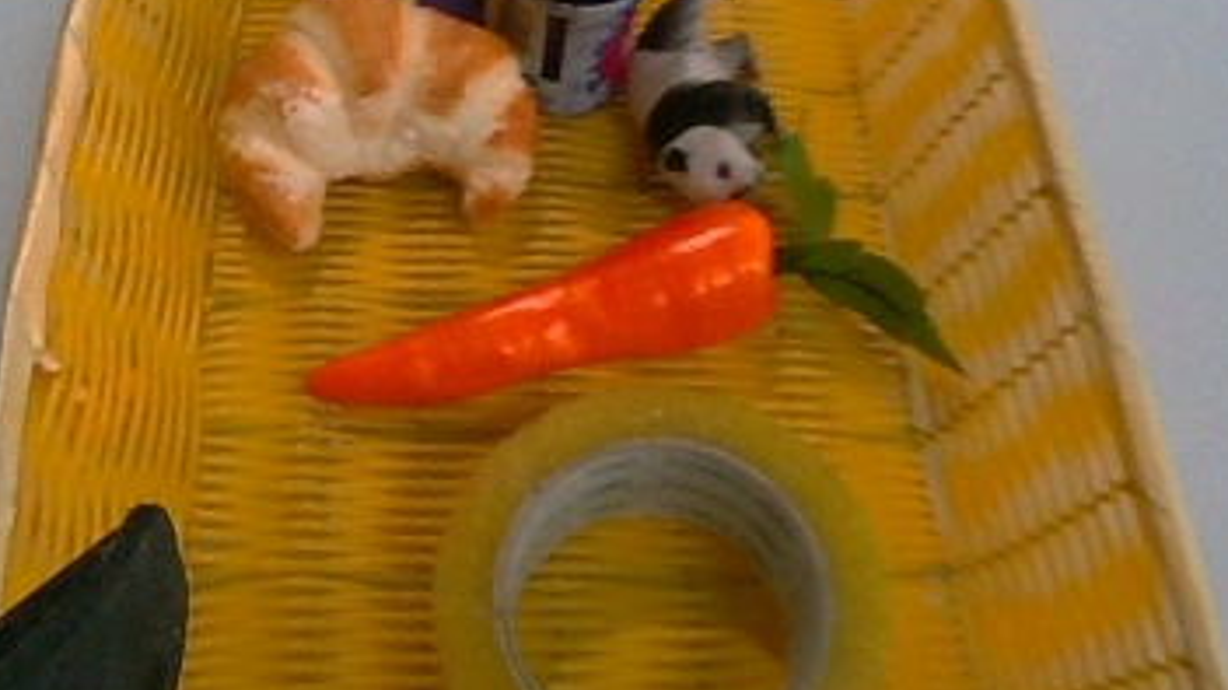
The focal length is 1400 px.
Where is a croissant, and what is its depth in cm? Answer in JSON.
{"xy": [379, 106], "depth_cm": 41.8}
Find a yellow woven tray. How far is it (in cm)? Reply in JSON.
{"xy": [103, 295], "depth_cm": 37.3}
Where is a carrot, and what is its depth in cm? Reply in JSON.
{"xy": [554, 323], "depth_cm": 39.6}
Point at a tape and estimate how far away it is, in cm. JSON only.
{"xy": [662, 618], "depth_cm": 38.2}
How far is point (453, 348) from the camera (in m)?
0.39
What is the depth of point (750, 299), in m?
0.40
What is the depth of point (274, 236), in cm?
41.7
